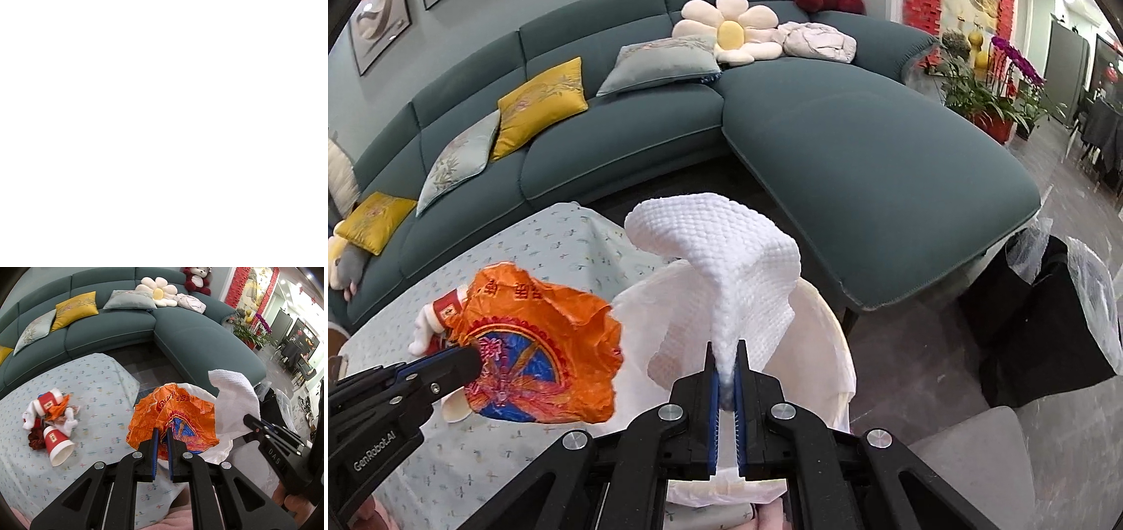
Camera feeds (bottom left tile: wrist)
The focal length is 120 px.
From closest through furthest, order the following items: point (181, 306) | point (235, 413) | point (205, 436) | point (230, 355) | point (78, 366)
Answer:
point (205, 436) < point (235, 413) < point (78, 366) < point (230, 355) < point (181, 306)

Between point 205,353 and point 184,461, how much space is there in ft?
2.114

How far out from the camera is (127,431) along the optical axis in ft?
0.936

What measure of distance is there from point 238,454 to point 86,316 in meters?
1.328

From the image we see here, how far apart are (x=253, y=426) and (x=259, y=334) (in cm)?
247.7

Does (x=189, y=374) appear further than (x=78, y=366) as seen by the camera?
Yes

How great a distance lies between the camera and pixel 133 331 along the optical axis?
79.6 cm

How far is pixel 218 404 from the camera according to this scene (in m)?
0.193

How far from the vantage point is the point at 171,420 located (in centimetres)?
13.0

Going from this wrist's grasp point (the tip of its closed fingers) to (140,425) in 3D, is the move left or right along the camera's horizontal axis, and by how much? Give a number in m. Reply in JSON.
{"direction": "left", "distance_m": 0.023}

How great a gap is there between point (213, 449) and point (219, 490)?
294 millimetres

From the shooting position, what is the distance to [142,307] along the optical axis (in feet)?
2.592

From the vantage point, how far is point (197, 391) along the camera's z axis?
371mm

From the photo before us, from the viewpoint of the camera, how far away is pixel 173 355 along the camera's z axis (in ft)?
2.391

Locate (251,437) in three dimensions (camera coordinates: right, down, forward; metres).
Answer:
(0.687, 0.296, 0.753)

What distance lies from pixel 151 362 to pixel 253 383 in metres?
0.853

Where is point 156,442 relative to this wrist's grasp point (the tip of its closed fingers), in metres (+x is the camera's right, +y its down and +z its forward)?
(-0.005, 0.000, -0.036)

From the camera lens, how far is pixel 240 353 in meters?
0.703

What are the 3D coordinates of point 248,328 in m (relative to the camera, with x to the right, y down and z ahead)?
(1.728, -1.404, 1.742)

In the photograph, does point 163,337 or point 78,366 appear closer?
point 78,366

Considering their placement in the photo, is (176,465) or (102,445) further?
(102,445)

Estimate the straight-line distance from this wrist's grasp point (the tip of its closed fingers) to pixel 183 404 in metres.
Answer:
0.043

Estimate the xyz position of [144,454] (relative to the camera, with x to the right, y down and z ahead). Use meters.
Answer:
(-0.012, 0.038, 0.078)

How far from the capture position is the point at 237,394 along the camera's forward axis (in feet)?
0.543

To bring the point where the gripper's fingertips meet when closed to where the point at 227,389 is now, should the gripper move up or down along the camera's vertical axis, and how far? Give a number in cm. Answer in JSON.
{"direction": "up", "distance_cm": 4.9}

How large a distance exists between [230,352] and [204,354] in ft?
0.756

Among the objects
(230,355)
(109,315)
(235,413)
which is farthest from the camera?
(109,315)
